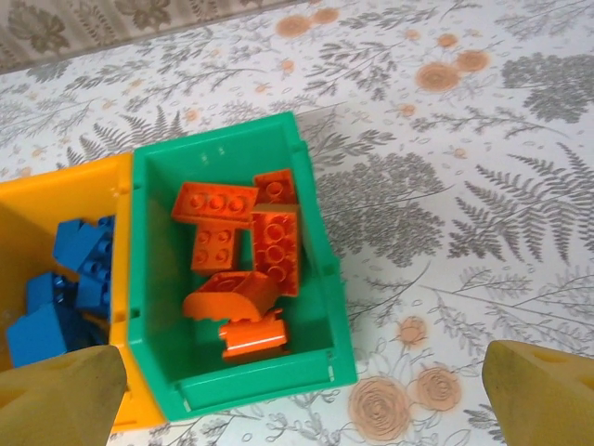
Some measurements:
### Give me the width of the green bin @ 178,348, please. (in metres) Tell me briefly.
The green bin @ 178,348 is approximately 0.119 m in width.

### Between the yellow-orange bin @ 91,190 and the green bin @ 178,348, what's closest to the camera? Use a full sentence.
Of the yellow-orange bin @ 91,190 and the green bin @ 178,348, the one in front from the camera's view is the green bin.

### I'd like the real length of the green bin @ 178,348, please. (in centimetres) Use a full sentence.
The longest visible dimension of the green bin @ 178,348 is 18.1 cm.

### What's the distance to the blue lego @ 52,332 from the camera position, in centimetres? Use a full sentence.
The blue lego @ 52,332 lies at roughly 22.6 cm from the camera.

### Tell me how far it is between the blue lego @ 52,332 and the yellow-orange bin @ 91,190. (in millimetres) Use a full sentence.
distance from the blue lego @ 52,332 to the yellow-orange bin @ 91,190 is roughly 106 mm

